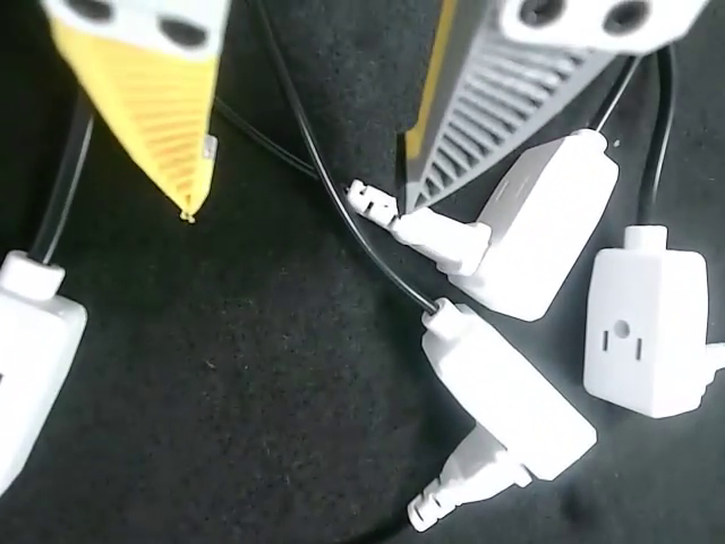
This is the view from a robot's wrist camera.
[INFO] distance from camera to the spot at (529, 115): 0.092 m
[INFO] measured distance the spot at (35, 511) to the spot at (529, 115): 0.151 m
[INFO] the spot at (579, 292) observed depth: 0.170 m
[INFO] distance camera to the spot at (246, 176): 0.135 m
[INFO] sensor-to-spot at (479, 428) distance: 0.154 m
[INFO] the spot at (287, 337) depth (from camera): 0.144 m
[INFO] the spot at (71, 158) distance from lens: 0.114 m
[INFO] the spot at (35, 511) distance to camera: 0.132 m
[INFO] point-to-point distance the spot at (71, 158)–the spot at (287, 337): 0.067 m
